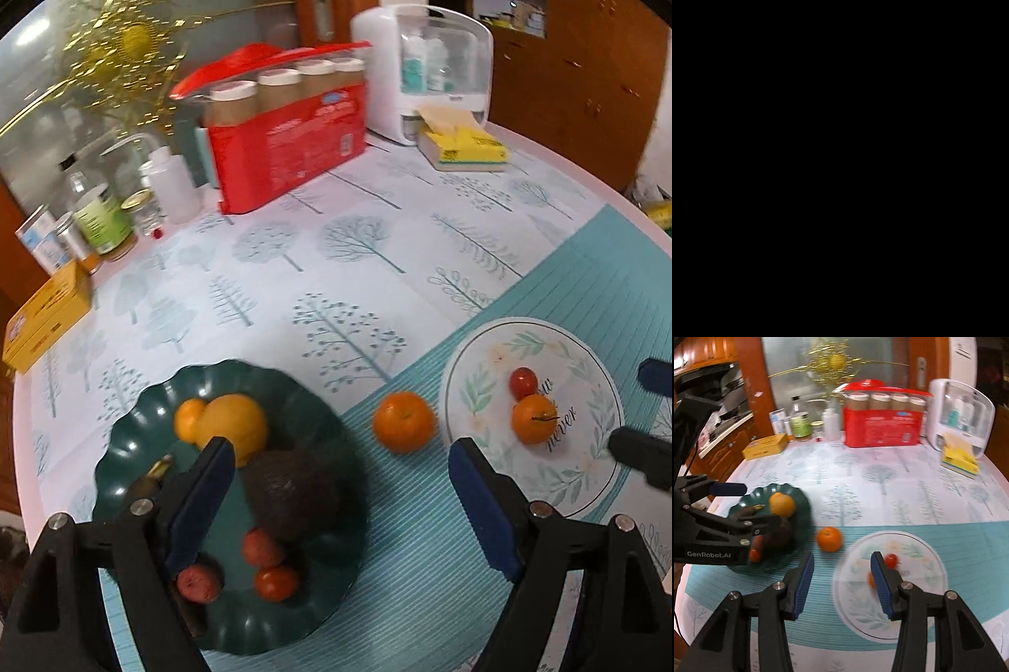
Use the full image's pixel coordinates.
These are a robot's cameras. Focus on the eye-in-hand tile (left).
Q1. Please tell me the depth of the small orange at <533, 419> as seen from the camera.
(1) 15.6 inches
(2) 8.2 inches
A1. 2

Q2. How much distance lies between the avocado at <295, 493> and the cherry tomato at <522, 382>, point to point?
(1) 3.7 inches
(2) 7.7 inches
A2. 2

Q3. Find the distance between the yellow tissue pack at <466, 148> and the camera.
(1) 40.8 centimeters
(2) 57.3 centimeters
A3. 1

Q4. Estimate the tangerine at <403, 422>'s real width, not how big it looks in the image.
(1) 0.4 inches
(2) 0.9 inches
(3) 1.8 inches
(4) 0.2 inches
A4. 3

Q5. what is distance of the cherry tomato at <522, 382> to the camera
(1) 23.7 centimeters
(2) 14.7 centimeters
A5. 1

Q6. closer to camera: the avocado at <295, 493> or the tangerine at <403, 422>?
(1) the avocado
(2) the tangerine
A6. 1

